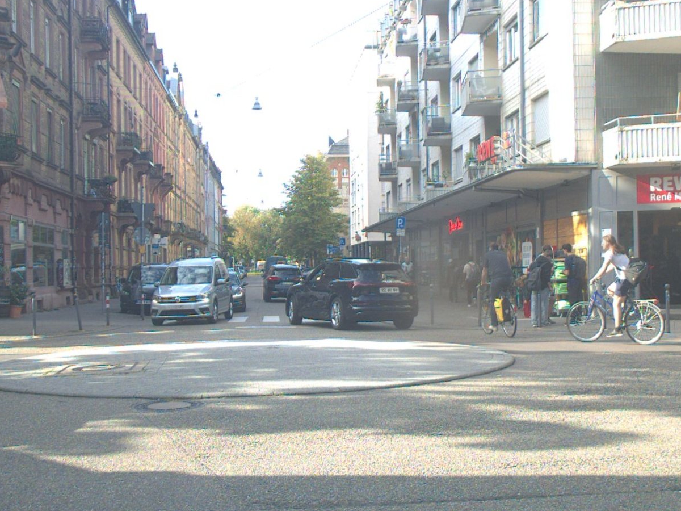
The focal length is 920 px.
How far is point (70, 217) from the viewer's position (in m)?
38.9

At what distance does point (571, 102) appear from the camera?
23063mm

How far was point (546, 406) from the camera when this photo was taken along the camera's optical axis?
9167 millimetres

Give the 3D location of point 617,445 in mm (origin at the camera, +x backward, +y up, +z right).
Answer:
(-7329, -1446, 2212)

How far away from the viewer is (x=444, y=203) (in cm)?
3439

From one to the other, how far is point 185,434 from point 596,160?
55.8ft

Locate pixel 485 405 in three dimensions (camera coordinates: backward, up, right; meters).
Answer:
(-9.18, -1.43, 1.45)

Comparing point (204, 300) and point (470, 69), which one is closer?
point (204, 300)

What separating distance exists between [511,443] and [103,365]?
731 cm

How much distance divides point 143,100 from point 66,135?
988 inches

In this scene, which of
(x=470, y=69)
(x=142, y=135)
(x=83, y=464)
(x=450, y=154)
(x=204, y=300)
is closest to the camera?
(x=83, y=464)

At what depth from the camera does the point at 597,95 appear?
2274 centimetres

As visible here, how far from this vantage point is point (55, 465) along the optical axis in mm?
6789

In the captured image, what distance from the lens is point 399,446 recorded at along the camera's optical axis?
7383 millimetres

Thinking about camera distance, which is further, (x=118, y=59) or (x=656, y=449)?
(x=118, y=59)

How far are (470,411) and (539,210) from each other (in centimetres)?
1880

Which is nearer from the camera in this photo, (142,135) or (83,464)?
(83,464)

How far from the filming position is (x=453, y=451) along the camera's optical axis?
7166 mm

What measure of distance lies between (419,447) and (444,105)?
33.7 meters

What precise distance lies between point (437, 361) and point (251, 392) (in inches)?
138

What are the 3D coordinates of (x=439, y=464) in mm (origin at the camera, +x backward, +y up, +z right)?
(-6753, -1468, 728)

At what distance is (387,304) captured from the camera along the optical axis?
2075cm

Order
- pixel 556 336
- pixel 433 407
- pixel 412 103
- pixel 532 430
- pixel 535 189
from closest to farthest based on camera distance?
pixel 532 430 < pixel 433 407 < pixel 556 336 < pixel 535 189 < pixel 412 103
